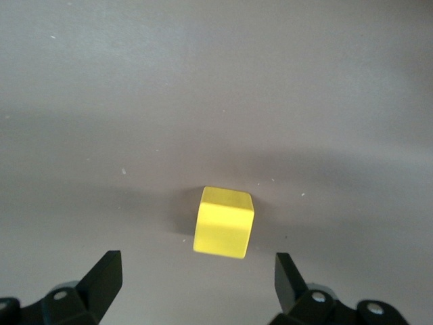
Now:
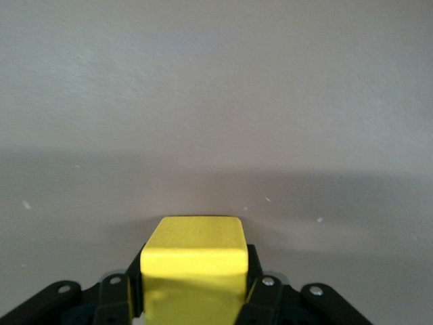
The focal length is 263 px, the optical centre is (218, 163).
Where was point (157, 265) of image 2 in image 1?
[212, 211]
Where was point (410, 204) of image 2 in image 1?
[358, 188]
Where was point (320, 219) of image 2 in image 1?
[303, 194]
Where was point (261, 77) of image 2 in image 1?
[275, 105]
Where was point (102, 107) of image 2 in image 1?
[175, 116]
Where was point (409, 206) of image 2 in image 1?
[358, 189]
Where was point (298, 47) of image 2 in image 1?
[300, 88]
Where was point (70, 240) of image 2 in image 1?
[148, 194]
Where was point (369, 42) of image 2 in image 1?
[345, 89]
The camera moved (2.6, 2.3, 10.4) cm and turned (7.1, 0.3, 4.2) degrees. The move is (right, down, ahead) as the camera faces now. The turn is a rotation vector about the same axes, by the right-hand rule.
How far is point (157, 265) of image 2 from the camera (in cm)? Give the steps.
Same point in image 1: (212, 211)
Lens distortion: small
With the camera's turn undone = (212, 211) rotated by (-7.1, -0.3, -4.2) degrees = (215, 246)
Shift in x = 215 - 157 = 58 px
Pixels from centre = 215 - 218 = -3 px
Depth = (focal length · move right - pixels from centre · move ahead) / shift = (263 · 2.6 - (-3) · 10.4) / 58 = (683.8 - (-31.2)) / 58 = 715 / 58 = 12.3 cm
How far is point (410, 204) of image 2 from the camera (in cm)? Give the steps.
Same point in image 1: (358, 188)
Lens distortion: small
With the camera's turn undone = (358, 188) rotated by (-7.1, -0.3, -4.2) degrees = (361, 211)
Shift in x = 361 - 410 = -49 px
Pixels from centre = 361 - 218 = 143 px
Depth = (focal length · move right - pixels from centre · move ahead) / shift = (263 · 2.6 - 143 · 10.4) / (-49) = (683.8 - 1487.2) / (-49) = -803.4 / (-49) = 16.4 cm
